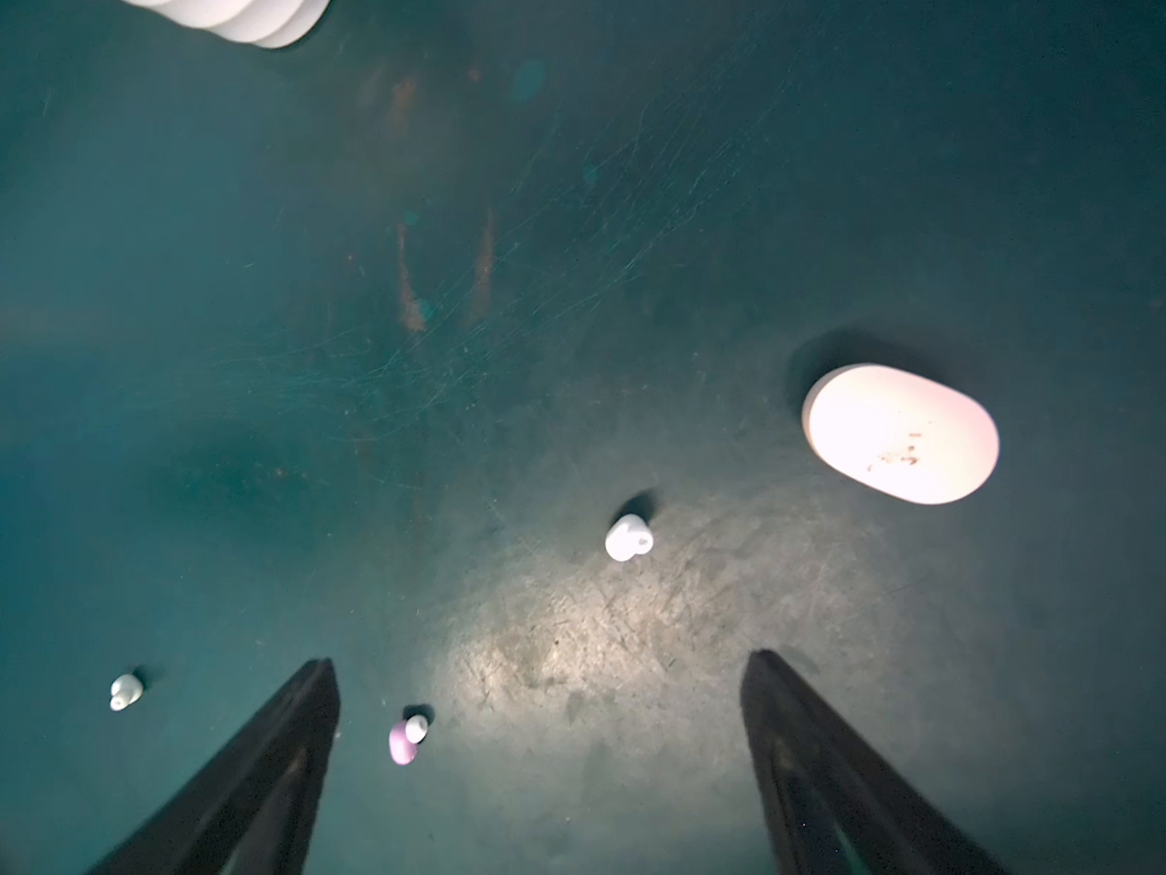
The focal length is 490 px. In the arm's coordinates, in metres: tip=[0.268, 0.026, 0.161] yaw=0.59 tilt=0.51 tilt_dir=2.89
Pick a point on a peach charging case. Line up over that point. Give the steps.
Peach charging case: at (901, 432)
Where the gripper would land: (630, 482)
Error right in the picture ≈ 0.098 m
Error up in the picture ≈ 0.032 m
Picture right, in the arm's axes = (cos(yaw), sin(yaw)) = (cos(0.59), sin(0.59)) = (0.831, 0.556)
Picture up, in the arm's axes = (-sin(yaw), cos(yaw)) = (-0.556, 0.831)
Move = error right × picture right + error up × picture up = 0.098 × (0.831, 0.556) + 0.032 × (-0.556, 0.831) = (0.064, 0.081) m
New position = tip + move = (0.268, 0.026) + (0.064, 0.081) = (0.332, 0.107) m
Length of the move = √(0.064² + 0.081²) = 0.103 m
Lined up before moving (within 0.02 m)? 0.103 ≥ 0.02, so no
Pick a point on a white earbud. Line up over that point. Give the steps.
White earbud: at (628, 538)
Where the gripper would land: (630, 482)
Error right in the picture ≈ 0.001 m
Error up in the picture ≈ -0.020 m
Picture right, in the arm's axes = (cos(yaw), sin(yaw)) = (cos(0.59), sin(0.59)) = (0.831, 0.556)
Picture up, in the arm's axes = (-sin(yaw), cos(yaw)) = (-0.556, 0.831)
Move = error right × picture right + error up × picture up = 0.001 × (0.831, 0.556) + (-0.020) × (-0.556, 0.831) = (0.012, -0.016) m
New position = tip + move = (0.268, 0.026) + (0.012, -0.016) = (0.280, 0.010) m
Length of the move = √(0.012² + (-0.016)²) = 0.02000 m
Lined up before moving (within 0.02 m)? 0.02000 ≥ 0.02, so no
